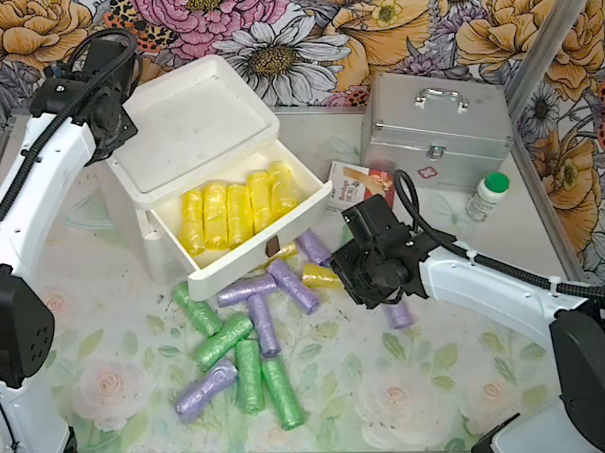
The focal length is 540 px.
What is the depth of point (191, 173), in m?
0.811
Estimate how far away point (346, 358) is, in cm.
88.1
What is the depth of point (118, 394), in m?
0.843
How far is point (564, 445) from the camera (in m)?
0.544
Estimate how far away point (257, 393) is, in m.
0.821
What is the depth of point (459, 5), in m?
1.071
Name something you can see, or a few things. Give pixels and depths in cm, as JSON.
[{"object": "purple roll vertical", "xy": [258, 307], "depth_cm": 90.7}, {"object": "purple roll", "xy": [224, 372], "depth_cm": 83.3}, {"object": "green roll", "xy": [205, 315], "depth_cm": 89.5}, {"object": "silver aluminium case", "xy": [460, 130], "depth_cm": 100.3}, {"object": "white bottle green cap", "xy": [492, 188], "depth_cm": 98.4}, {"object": "green roll", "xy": [250, 382], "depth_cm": 82.5}]
